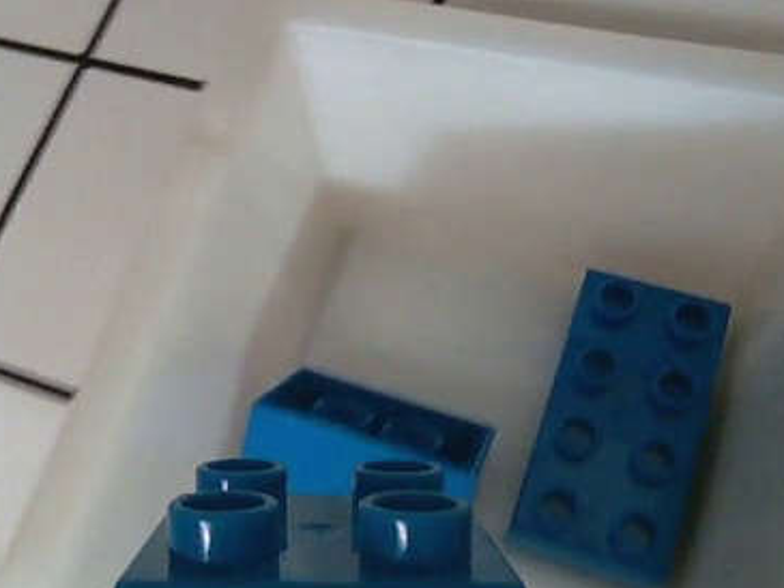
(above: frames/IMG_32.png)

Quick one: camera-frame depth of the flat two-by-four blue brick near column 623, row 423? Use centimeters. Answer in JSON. {"answer_cm": 17.8}
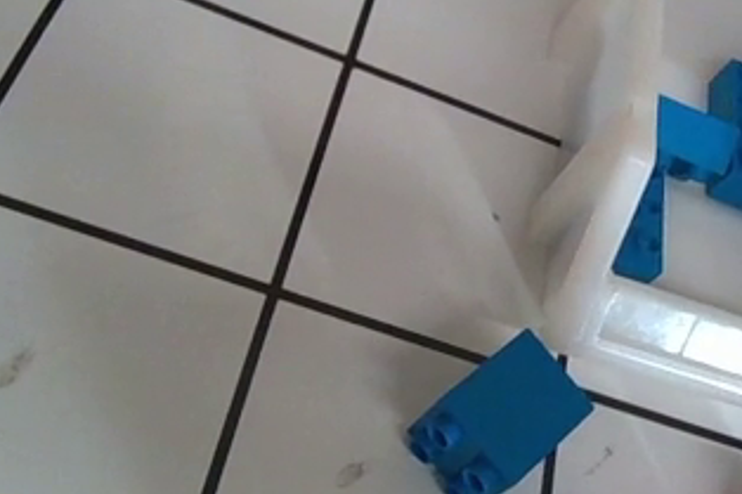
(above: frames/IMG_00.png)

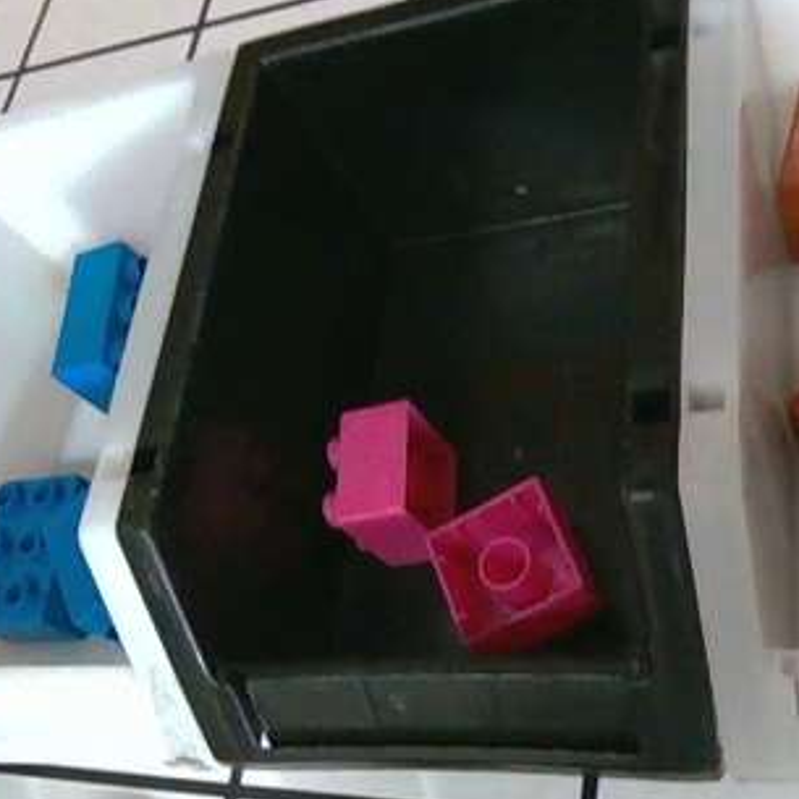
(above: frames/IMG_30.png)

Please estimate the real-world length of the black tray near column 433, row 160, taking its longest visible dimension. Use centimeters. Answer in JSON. {"answer_cm": 18.1}
